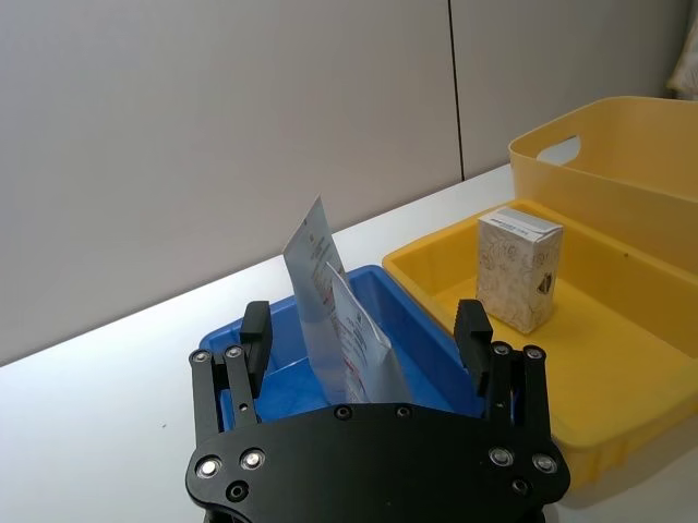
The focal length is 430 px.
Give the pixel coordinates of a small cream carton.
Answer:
[519, 268]

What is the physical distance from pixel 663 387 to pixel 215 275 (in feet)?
1.579

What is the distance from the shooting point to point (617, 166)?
0.537 meters

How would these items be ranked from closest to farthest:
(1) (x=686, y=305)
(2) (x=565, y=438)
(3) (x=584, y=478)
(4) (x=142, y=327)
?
(2) (x=565, y=438), (3) (x=584, y=478), (1) (x=686, y=305), (4) (x=142, y=327)

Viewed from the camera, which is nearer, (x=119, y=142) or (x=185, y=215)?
(x=119, y=142)

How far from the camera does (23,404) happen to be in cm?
42.7

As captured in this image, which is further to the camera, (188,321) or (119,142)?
(188,321)

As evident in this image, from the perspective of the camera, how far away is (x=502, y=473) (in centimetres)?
10.5

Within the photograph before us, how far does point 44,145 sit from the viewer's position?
16.47 inches

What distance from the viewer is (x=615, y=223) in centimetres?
36.0

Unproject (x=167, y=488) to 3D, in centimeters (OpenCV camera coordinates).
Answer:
(-14.1, 17.7, 33.2)

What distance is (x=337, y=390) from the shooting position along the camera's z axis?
29.7cm

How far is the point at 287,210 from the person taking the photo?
571 mm

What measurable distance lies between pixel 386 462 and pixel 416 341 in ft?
0.784

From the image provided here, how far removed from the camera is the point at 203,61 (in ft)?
1.471

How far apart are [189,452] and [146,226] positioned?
26.6cm

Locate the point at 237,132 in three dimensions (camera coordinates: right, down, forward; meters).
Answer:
(-0.129, -0.150, 0.496)

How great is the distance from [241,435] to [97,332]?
0.479 meters
